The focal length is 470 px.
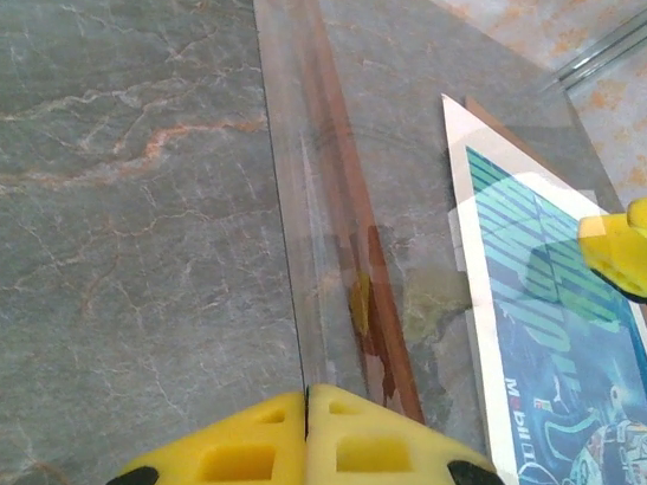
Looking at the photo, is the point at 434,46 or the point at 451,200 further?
the point at 434,46

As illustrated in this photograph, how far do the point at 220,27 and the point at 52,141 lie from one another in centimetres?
14.1

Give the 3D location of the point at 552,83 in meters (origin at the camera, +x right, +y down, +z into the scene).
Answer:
(0.338, -0.234, 0.690)

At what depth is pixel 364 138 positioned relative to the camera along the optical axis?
333 mm

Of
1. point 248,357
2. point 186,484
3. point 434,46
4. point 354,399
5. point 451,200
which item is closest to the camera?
point 186,484

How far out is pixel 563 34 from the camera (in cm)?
69.1

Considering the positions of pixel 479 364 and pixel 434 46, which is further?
pixel 434 46

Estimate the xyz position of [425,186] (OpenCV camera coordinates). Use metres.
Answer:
(0.077, -0.043, 0.354)

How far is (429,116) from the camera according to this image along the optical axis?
0.41 m

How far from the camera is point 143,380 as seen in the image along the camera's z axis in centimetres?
17.6

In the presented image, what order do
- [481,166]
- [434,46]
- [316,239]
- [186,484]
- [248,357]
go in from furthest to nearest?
1. [434,46]
2. [481,166]
3. [316,239]
4. [248,357]
5. [186,484]

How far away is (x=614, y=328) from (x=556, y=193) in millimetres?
147

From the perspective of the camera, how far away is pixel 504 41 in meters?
0.64

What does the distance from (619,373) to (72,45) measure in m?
0.48

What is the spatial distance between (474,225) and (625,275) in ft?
0.36

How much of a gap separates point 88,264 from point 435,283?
0.705 ft

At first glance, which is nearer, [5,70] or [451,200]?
[5,70]

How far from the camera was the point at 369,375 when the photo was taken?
0.24m

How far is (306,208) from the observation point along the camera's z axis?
0.880 feet

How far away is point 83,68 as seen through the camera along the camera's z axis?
21.4cm

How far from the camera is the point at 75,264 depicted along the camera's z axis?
0.18 m

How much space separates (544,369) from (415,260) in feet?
0.45

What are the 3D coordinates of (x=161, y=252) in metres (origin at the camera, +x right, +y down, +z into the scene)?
(-0.071, 0.004, 0.201)
